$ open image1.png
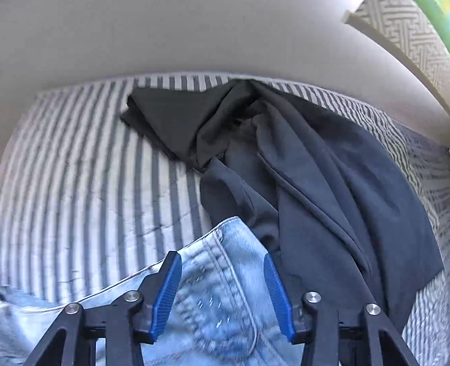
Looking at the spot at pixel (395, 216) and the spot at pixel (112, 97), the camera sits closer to the spot at pixel (395, 216).
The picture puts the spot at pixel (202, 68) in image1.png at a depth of 35 cm.
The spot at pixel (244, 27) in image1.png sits 28 cm from the camera.
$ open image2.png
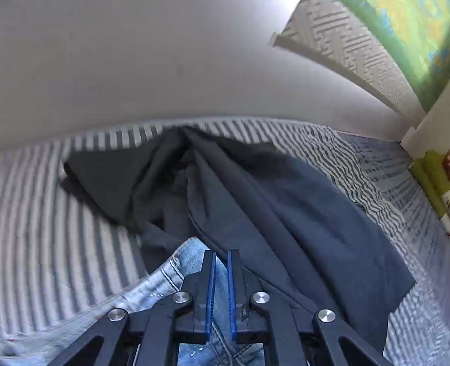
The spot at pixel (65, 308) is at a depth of 15 cm.
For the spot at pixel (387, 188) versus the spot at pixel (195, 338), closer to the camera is the spot at pixel (195, 338).
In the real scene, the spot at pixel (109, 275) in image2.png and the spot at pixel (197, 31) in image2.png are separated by 36 cm, point to point.
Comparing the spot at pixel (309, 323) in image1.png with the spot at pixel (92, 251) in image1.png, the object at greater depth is the spot at pixel (92, 251) in image1.png.
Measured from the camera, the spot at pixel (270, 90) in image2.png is 43 cm away.
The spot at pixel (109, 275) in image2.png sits 20 cm from the camera.
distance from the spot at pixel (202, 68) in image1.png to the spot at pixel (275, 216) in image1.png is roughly 31 cm
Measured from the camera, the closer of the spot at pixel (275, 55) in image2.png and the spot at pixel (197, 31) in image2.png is the spot at pixel (197, 31) in image2.png.
